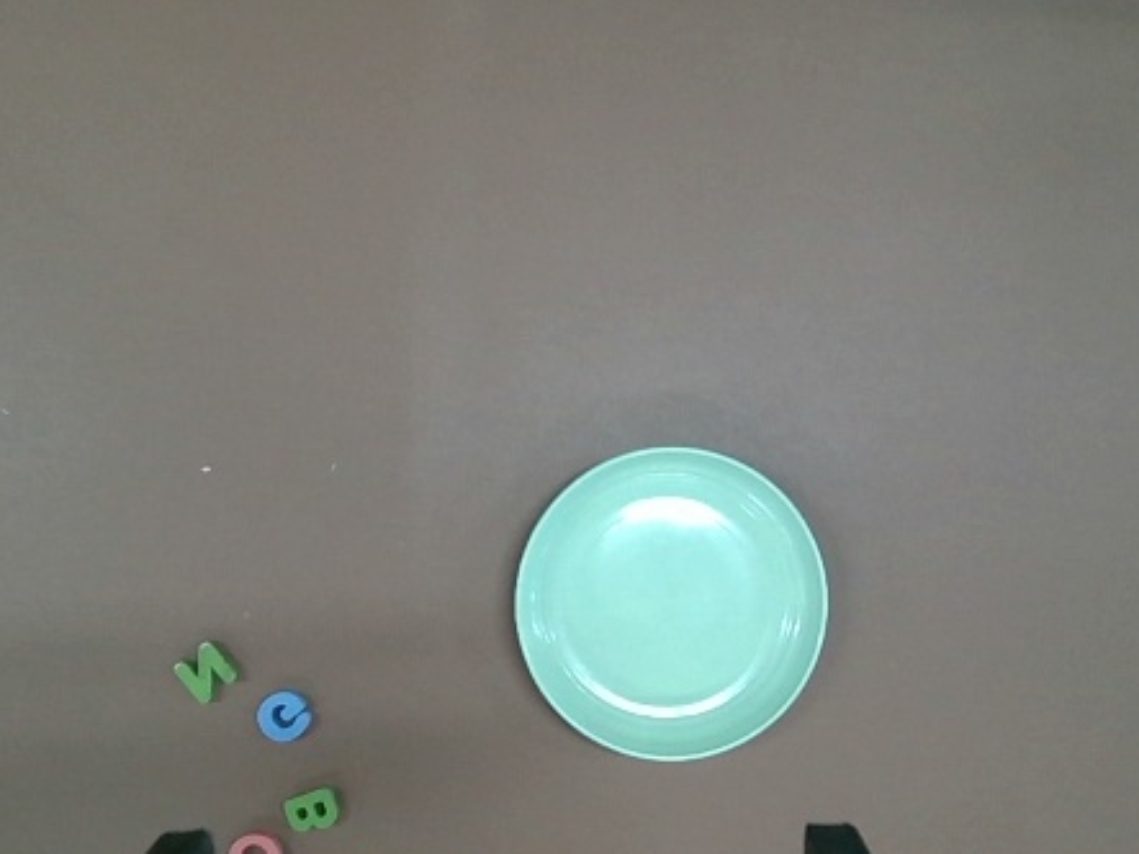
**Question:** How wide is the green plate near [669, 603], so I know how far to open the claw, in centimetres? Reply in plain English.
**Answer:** For the green plate near [669, 603], the width is 19.8 centimetres.

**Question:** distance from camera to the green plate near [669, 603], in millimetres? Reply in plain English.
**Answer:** The range from the camera to the green plate near [669, 603] is 649 millimetres.

